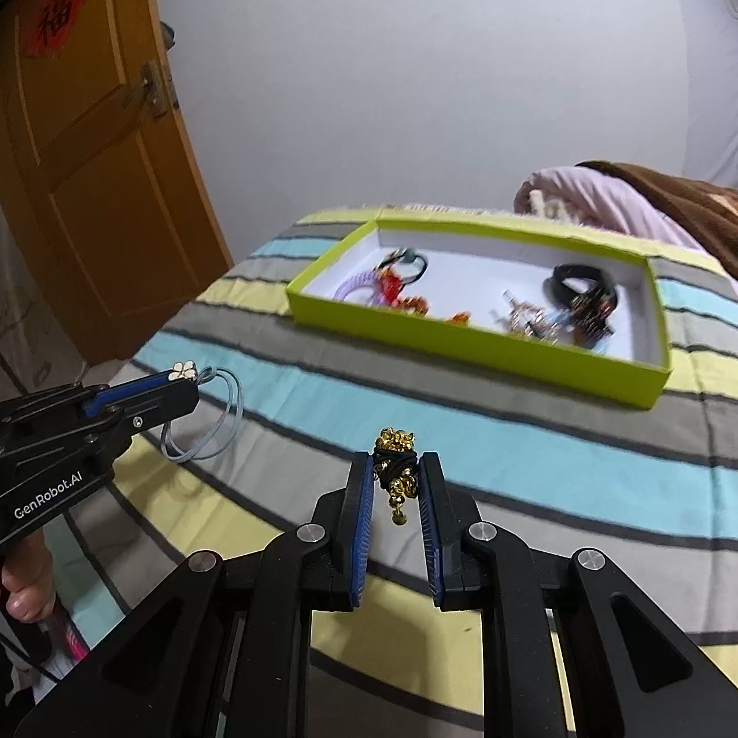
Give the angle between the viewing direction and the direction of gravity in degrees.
47
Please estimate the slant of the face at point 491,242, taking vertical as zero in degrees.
18
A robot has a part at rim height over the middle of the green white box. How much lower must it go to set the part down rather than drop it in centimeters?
3
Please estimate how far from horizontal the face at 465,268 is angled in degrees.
0
